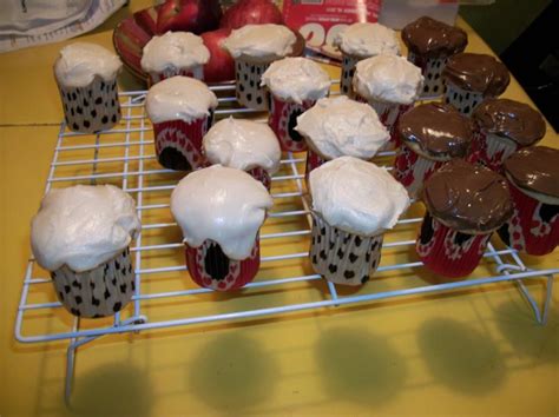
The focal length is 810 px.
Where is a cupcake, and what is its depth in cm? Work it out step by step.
Pixel: (87, 246)
Endpoints: (77, 185), (99, 316)
Size in pixels = √((99 − 77)² + (316 − 185)²) = 133 px
Actual size ≈ 8.1 cm
Depth = focal length × actual size / size in pixels = 810 × 8.1 / 133 = 49.3 cm
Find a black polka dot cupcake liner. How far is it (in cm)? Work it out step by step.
Pixel: (97, 288)
Endpoints: (58, 297), (133, 278)
Size in pixels = √((133 − 58)² + (297 − 278)²) = 77 px
Actual size ≈ 4.8 cm
Depth = focal length × actual size / size in pixels = 810 × 4.8 / 77 = 50.5 cm
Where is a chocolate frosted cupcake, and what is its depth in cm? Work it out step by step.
Pixel: (461, 217)
Endpoints: (439, 273), (480, 166)
Size in pixels = √((480 − 439)² + (273 − 166)²) = 115 px
Actual size ≈ 7.6 cm
Depth = focal length × actual size / size in pixels = 810 × 7.6 / 115 = 53.5 cm
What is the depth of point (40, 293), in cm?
59.5
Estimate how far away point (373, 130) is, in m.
0.604
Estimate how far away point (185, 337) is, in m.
0.575
